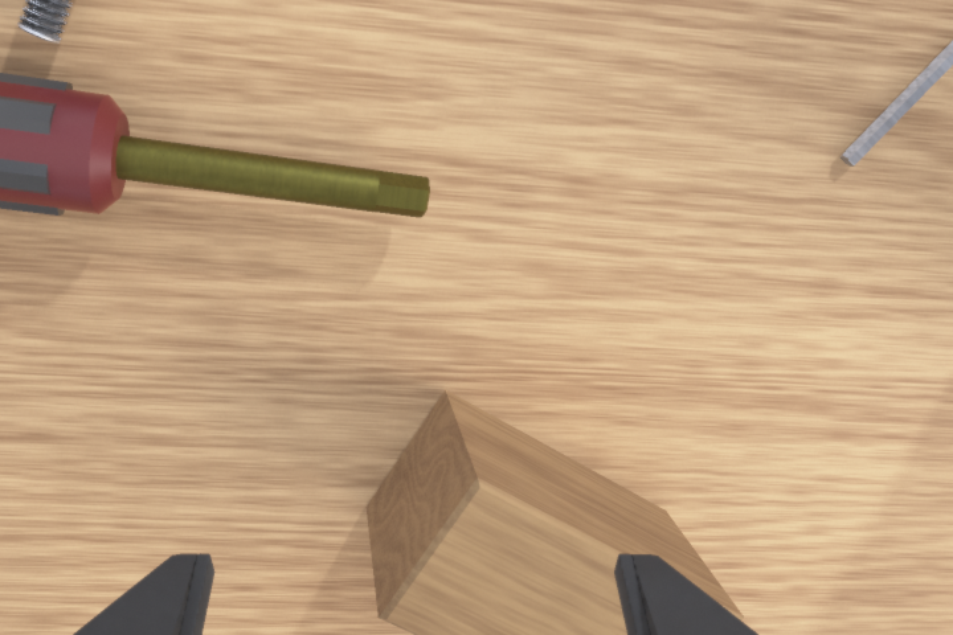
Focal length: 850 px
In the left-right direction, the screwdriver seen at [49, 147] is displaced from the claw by 0.063 m left.
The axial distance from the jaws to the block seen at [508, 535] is 0.017 m.
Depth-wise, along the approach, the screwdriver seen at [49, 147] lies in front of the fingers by 0.052 m.
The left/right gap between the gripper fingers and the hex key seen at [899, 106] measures 0.101 m right.
